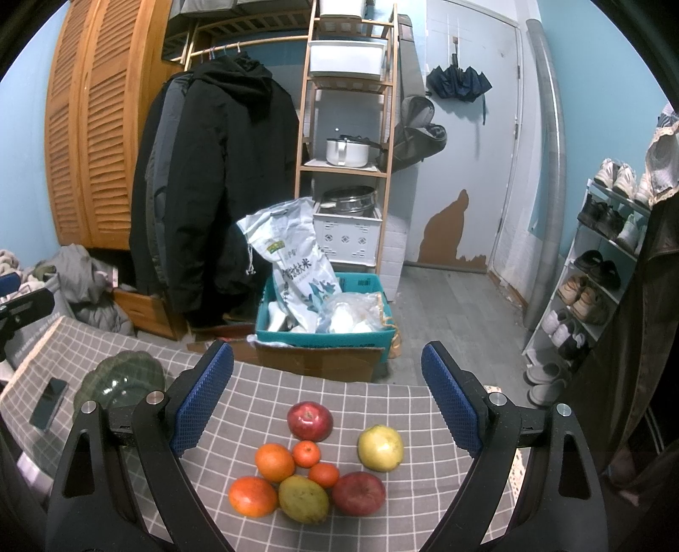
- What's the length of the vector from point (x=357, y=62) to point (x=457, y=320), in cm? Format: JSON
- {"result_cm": 125.3}
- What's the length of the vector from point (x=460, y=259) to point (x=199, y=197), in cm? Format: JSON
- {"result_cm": 172.4}
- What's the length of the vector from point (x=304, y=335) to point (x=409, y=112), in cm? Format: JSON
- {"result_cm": 77.0}
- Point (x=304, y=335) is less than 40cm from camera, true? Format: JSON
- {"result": false}
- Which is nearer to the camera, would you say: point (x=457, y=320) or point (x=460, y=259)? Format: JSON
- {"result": "point (x=457, y=320)"}
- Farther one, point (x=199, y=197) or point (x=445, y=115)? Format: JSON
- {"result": "point (x=445, y=115)"}
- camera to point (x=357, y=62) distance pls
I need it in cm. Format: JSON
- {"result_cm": 57.7}
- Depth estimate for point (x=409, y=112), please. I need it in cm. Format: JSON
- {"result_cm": 72.6}
